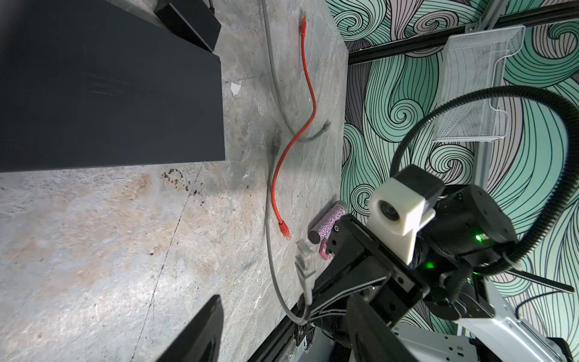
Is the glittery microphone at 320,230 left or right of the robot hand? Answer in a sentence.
Relative to my fingers, the glittery microphone at 320,230 is on my right.
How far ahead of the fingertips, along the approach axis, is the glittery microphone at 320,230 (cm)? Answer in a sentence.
Looking down the gripper's axis, the fingertips are behind the glittery microphone at 320,230 by 35 cm.
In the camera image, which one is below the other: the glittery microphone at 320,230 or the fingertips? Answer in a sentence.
In the camera image, the fingertips are below the glittery microphone at 320,230.
